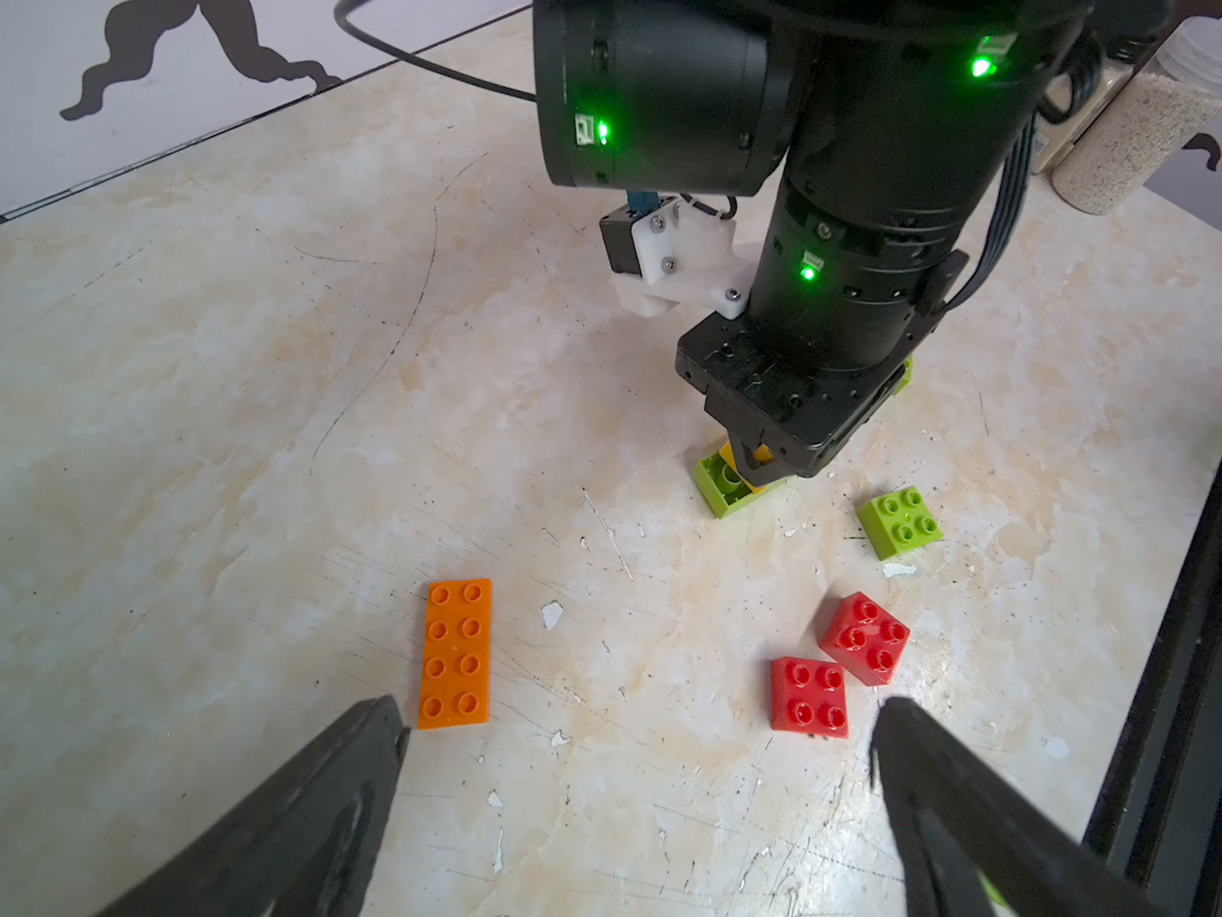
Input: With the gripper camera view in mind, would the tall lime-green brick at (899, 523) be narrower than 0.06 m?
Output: Yes
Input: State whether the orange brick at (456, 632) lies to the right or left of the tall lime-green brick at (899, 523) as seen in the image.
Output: Left
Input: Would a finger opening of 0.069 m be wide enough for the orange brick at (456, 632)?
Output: Yes
